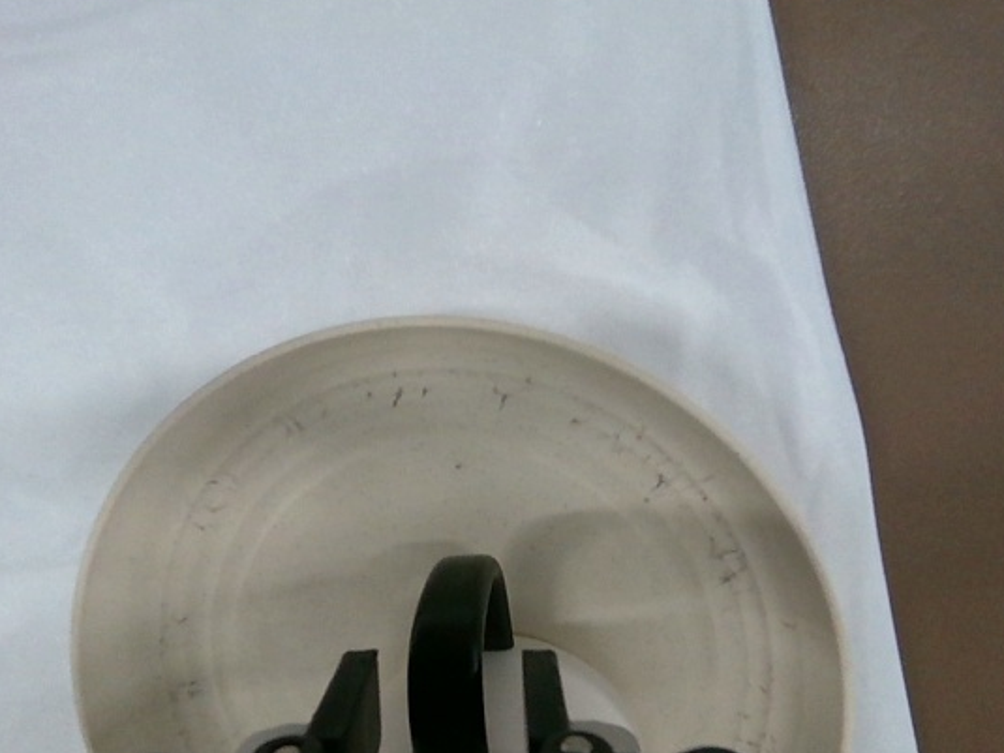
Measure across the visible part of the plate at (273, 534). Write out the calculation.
Physical size ≈ 21.4 cm
Opposite edges: (94, 534), (818, 571)
Size in pixels = √((818 − 94)² + (571 − 534)²) = 725 px
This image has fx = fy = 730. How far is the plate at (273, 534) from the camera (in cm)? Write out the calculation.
Distance = focal length × physical size ÷ size in pixels = 730 × 21.4 ÷ 725 = 21.5 cm
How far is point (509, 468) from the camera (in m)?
0.217
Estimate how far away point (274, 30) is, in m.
0.207
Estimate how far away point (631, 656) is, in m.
0.222
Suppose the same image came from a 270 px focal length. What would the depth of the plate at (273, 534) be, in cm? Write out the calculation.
Distance = focal length × physical size ÷ size in pixels = 270 × 21.4 ÷ 725 = 8.0 cm
